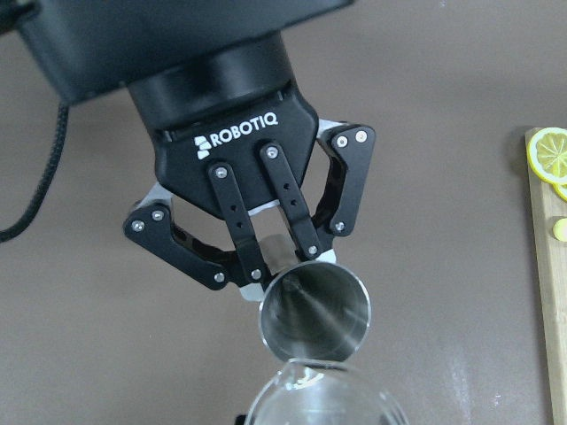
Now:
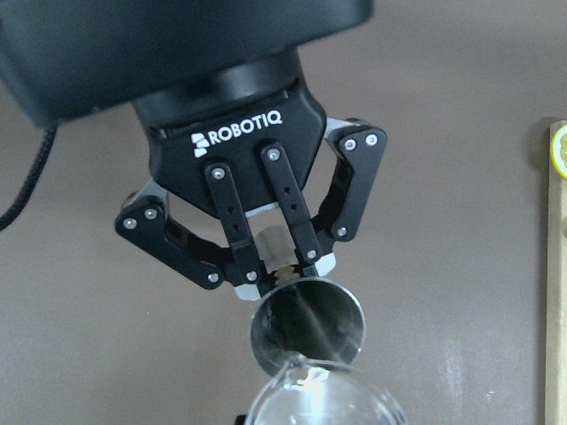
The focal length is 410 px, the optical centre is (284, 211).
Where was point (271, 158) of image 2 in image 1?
[270, 155]
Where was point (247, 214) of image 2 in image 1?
[250, 213]
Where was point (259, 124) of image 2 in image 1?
[256, 125]
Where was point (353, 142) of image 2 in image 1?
[344, 139]
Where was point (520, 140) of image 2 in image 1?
[498, 148]
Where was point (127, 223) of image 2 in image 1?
[135, 226]
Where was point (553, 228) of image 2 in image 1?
[538, 229]
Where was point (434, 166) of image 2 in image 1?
[420, 177]
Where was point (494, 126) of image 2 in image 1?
[473, 136]
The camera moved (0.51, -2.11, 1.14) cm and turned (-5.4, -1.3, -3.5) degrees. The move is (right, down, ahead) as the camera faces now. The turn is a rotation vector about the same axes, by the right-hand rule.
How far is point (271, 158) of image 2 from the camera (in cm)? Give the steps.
Same point in image 1: (270, 155)
Lens distortion: small
With the camera's turn undone = (270, 155) rotated by (5.4, 1.3, 3.5) degrees = (284, 115)
Parallax in y = 115 - 158 = -43 px
Pixels from centre = 115 - 211 = -96 px
Depth = (focal length × move down - pixels from centre × move ahead) / parallax = (410 × (-2.11) - (-96) × 1.14) / (-43) = (-865.1 - (-109.44)) / (-43) = -755.66 / (-43) = 17.6 cm
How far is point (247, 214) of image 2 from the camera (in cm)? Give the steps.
Same point in image 1: (250, 213)
Lens distortion: small
With the camera's turn undone = (250, 213) rotated by (5.4, 1.3, 3.5) degrees = (260, 173)
Parallax in y = 173 - 214 = -41 px
Pixels from centre = 173 - 211 = -38 px
Depth = (focal length × move down - pixels from centre × move ahead) / parallax = (410 × (-2.11) - (-38) × 1.14) / (-41) = (-865.1 - (-43.32)) / (-41) = -821.78 / (-41) = 20.0 cm
